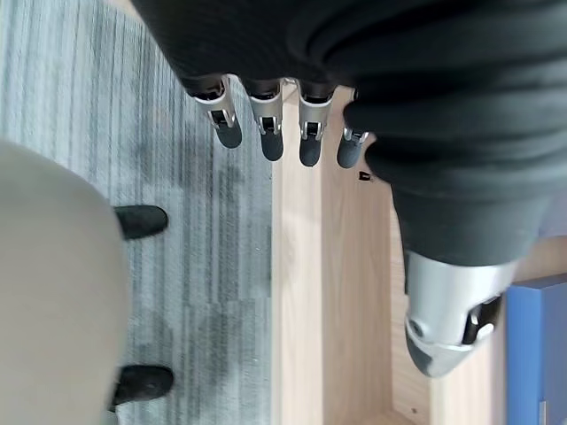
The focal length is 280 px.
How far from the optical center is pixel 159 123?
57.3cm

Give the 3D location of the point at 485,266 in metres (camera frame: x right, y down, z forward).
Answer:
(0.036, 0.007, 0.051)

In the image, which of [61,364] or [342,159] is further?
[342,159]

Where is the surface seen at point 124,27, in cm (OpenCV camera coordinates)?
(-32.6, -39.8, 55.0)

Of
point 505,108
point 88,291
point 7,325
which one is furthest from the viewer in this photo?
point 88,291

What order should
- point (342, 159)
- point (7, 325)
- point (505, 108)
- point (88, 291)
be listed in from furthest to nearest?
point (342, 159), point (88, 291), point (7, 325), point (505, 108)

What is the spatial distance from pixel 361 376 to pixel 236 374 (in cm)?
30.8

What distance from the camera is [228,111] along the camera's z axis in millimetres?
141

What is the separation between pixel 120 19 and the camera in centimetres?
53.7

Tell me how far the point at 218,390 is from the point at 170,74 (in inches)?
26.80

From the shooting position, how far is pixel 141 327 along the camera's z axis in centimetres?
54.8

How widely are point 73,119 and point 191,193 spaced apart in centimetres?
24.3

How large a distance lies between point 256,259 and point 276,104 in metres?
0.529

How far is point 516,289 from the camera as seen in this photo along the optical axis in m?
0.333

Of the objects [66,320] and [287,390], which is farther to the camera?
[287,390]

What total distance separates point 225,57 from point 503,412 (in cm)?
45.8

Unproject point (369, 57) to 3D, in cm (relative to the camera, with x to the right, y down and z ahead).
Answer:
(1.3, -2.9, 4.7)

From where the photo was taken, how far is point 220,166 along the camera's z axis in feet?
2.030

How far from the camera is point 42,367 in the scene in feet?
0.360

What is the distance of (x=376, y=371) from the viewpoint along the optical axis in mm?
713

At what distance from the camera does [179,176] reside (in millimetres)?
584

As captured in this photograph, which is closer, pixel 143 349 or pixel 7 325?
pixel 7 325

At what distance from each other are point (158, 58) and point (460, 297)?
0.705m
